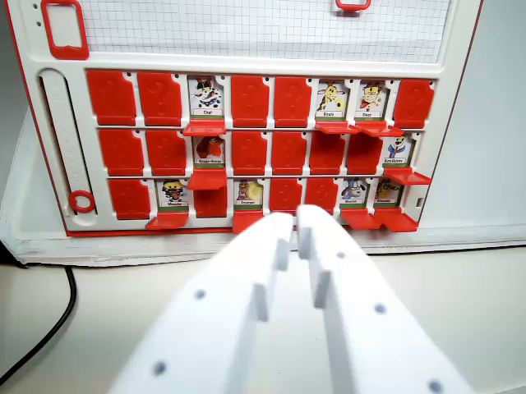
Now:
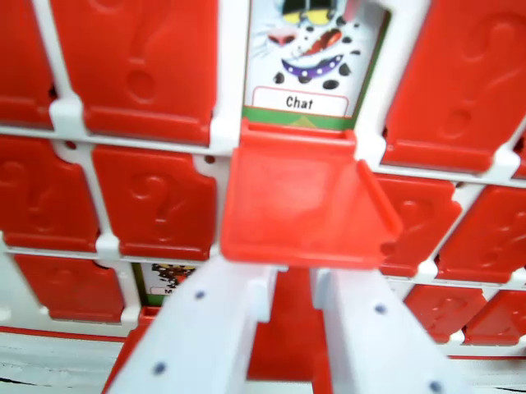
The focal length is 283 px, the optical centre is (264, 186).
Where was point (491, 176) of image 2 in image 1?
[268, 127]
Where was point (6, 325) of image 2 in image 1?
[91, 229]
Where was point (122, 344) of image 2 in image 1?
[148, 236]
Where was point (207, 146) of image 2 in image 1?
[180, 126]
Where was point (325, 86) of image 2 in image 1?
[214, 106]
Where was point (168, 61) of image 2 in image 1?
[168, 102]
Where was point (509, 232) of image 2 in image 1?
[288, 148]
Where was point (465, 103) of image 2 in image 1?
[249, 106]
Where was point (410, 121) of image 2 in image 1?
[237, 112]
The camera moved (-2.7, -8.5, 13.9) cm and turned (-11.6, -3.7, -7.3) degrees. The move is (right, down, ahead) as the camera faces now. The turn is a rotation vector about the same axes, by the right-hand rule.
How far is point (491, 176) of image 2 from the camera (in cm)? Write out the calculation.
In image 1: (268, 127)
Lens distortion: small
Corrected for the turn = (268, 127) rotated by (11.6, 3.7, 7.3) degrees = (299, 66)
Shift in x = 299 − 491 = -192 px
Pixels from centre = 299 − 264 = 35 px
Depth = (focal length × move right − pixels from centre × move ahead) / shift = (283 × (-2.7) − 35 × 13.9) / (-192) = (-764.1 − 486.5) / (-192) = -1250.6 / (-192) = 6.5 cm
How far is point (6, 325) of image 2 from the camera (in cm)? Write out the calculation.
In image 1: (91, 229)
Lens distortion: small
Corrected for the turn = (91, 229) rotated by (11.6, 3.7, 7.3) degrees = (115, 151)
Shift in y = 151 − 325 = -174 px
Pixels from centre = 151 − 186 = -35 px
Depth = (focal length × move down − pixels from centre × move ahead) / shift = (283 × (-8.5) − (-35) × 13.9) / (-174) = (-2405.5 − (-486.5)) / (-174) = -1919 / (-174) = 11.0 cm
